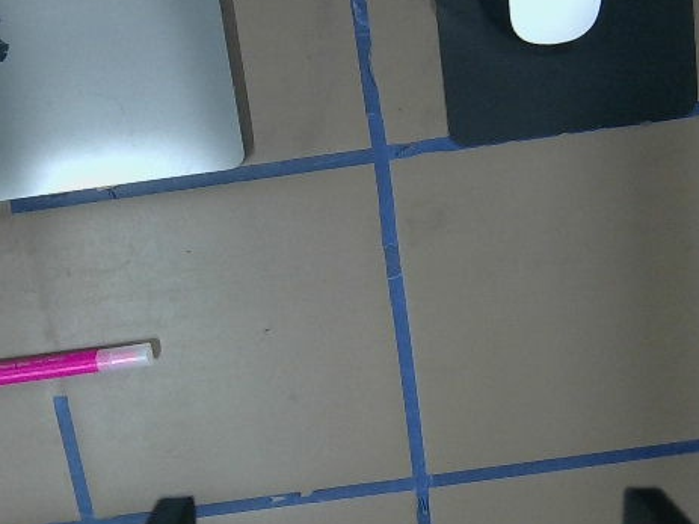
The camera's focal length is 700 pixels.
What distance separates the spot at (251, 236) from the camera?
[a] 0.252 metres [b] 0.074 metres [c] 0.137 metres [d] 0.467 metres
d
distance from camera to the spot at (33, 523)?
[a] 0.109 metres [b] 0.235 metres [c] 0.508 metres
c
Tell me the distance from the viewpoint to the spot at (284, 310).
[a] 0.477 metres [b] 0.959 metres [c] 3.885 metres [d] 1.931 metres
a
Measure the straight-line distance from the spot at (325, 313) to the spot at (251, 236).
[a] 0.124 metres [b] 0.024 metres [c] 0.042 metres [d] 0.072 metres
d
